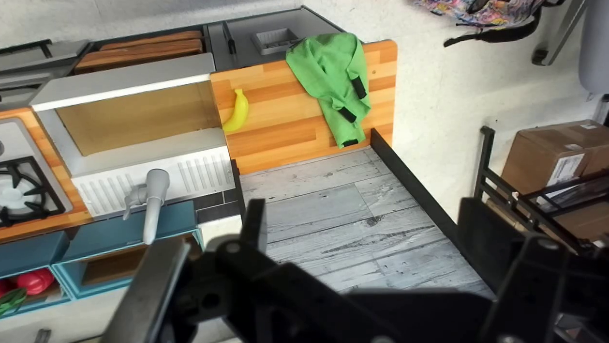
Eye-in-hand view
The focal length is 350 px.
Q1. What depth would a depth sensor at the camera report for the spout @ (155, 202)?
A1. ~665 mm.

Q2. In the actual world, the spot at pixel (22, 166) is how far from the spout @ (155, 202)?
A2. ~267 mm.

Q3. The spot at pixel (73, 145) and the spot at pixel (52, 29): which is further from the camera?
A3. The spot at pixel (52, 29).

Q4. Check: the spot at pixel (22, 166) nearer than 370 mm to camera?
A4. No.

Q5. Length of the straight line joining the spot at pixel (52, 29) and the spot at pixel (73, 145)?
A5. ~493 mm.

